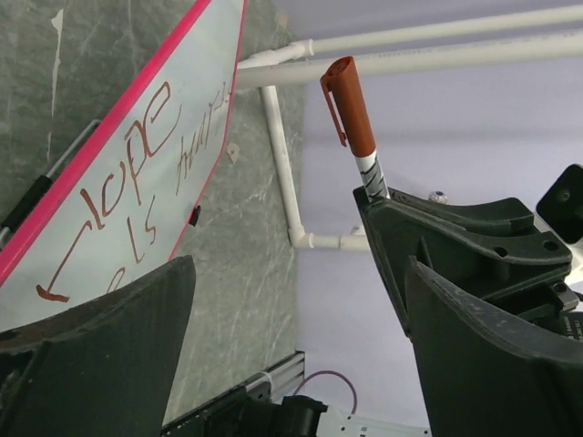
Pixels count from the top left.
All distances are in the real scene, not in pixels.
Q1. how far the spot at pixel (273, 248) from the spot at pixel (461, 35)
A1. 0.602 metres

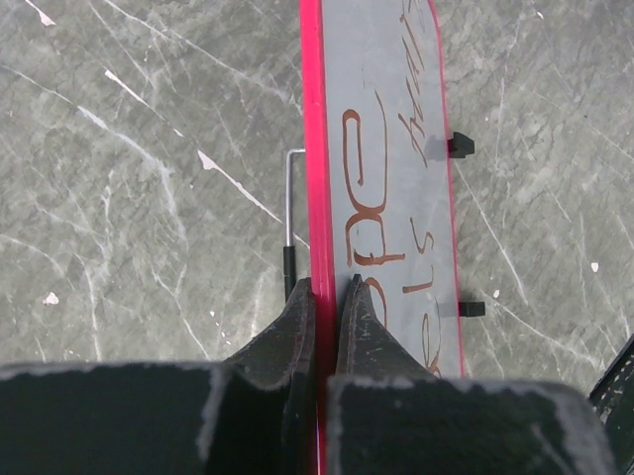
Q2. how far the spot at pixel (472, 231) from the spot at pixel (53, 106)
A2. 0.399 metres

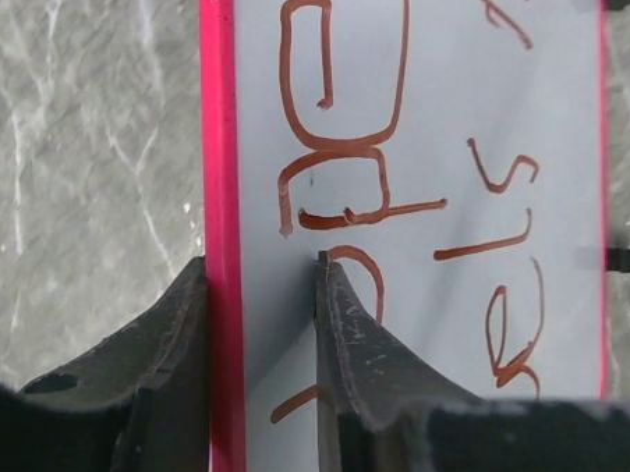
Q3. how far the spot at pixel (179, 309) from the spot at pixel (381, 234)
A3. 0.085 metres

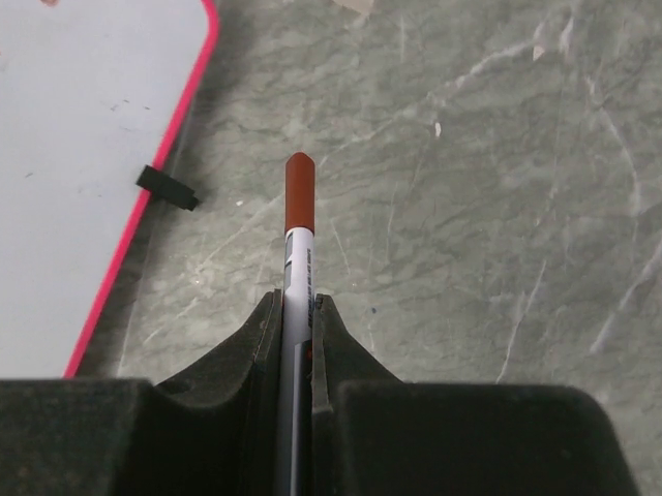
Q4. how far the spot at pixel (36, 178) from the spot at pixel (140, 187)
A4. 0.052 metres

